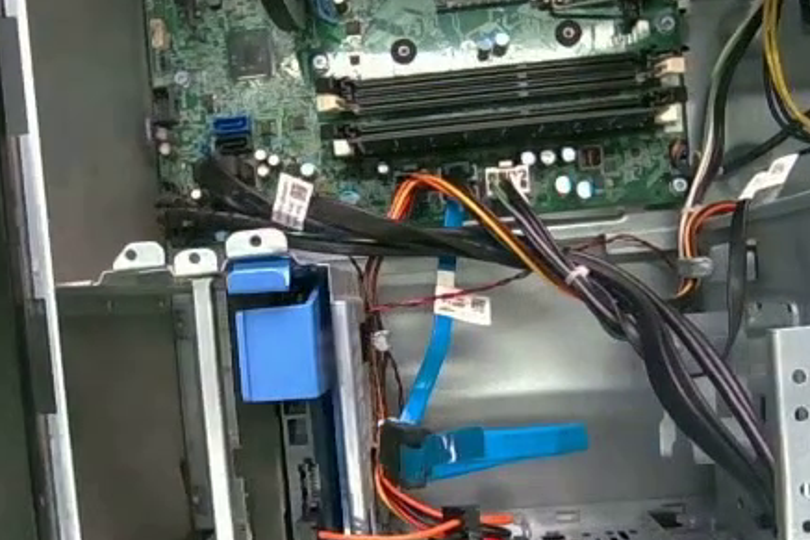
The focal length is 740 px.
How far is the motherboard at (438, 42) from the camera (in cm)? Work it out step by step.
Physical size ≈ 24.4 cm
Edges: (149, 42), (681, 42)
Size in pixels = 681 − 149 = 532 px
Depth = focal length × physical size ÷ size in pixels = 740 × 24.4 ÷ 532 = 33.9 cm
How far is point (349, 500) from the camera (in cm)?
21.8
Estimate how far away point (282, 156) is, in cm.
34.4
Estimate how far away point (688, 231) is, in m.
0.313
